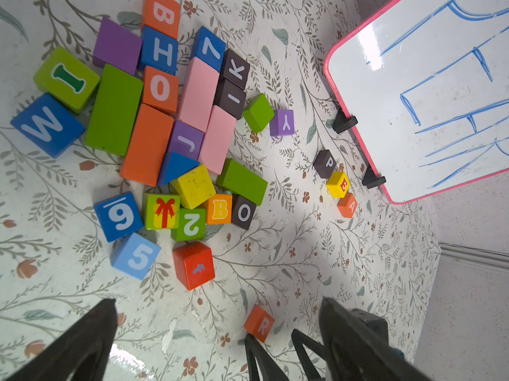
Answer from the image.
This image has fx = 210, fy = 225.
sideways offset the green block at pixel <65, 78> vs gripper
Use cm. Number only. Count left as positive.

10.6

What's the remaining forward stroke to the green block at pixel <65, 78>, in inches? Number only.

3.9

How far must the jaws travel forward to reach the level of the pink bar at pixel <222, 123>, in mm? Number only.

162

